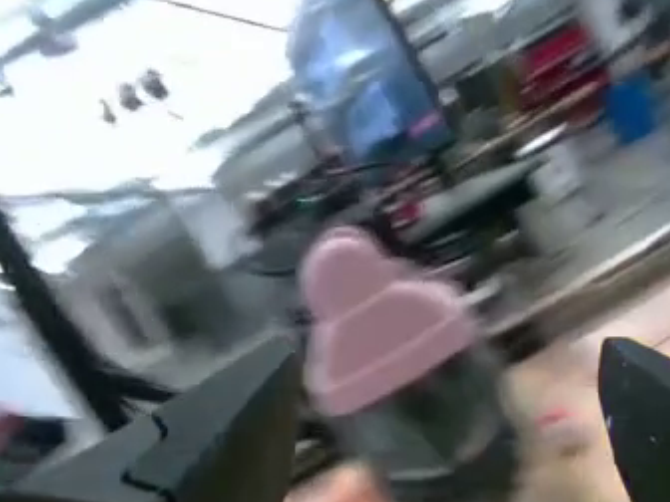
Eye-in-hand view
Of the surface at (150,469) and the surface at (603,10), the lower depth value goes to the surface at (150,469).
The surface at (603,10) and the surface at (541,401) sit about 4.4 m from each other.
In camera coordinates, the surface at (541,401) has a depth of 0.6 m.
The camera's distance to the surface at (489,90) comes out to 4.4 m.
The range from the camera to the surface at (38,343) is 0.8 m.
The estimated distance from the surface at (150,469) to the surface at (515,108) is 4.6 m.
